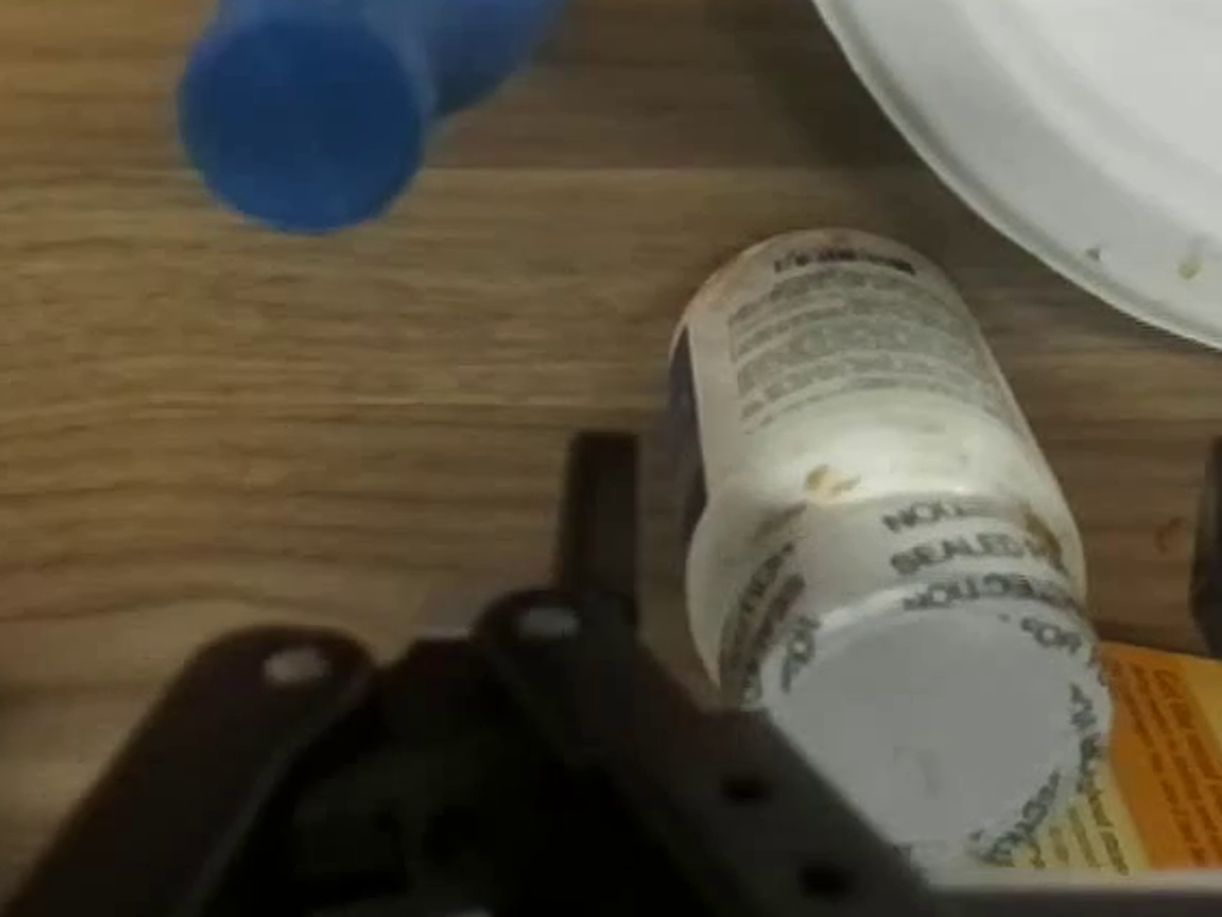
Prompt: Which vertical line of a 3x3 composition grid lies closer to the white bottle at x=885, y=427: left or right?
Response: right

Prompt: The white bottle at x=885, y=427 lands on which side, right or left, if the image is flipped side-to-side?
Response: left

